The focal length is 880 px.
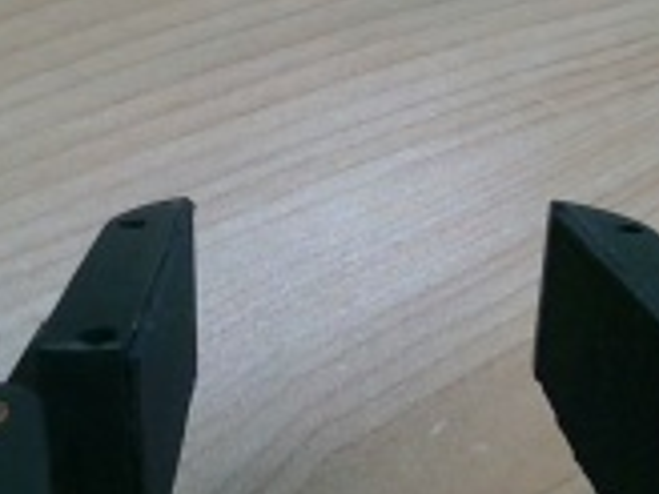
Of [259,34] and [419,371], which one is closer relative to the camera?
[419,371]

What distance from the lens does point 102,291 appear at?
79mm

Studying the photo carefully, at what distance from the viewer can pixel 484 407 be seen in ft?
0.482

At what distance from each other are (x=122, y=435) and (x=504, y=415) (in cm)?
9.0

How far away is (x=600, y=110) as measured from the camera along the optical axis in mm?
197

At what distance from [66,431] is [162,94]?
10.7cm

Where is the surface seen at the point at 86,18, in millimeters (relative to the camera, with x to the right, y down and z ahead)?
(-50, -47, 174)

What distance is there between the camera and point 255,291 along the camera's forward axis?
14.8 cm

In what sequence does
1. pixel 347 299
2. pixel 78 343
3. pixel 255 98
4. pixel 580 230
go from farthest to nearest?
pixel 255 98, pixel 347 299, pixel 580 230, pixel 78 343

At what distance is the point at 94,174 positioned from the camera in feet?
0.503

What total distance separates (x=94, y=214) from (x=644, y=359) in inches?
3.89

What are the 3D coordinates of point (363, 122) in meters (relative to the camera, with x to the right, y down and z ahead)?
(0.007, -0.025, 0.177)

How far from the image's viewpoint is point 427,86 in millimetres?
188

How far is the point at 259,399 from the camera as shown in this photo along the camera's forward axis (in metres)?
0.138

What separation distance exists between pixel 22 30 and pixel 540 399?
0.120 meters

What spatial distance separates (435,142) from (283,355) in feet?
0.198

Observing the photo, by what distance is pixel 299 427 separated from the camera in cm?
13.7

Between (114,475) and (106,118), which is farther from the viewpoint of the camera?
(106,118)

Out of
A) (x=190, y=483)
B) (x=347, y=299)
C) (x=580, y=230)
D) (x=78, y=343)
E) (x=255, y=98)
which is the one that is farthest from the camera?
(x=255, y=98)

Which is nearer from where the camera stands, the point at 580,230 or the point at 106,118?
the point at 580,230

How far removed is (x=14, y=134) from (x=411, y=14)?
9.5 centimetres

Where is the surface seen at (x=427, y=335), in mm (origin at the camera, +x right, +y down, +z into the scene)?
(17, 15, 152)

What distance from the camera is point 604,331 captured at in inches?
3.42
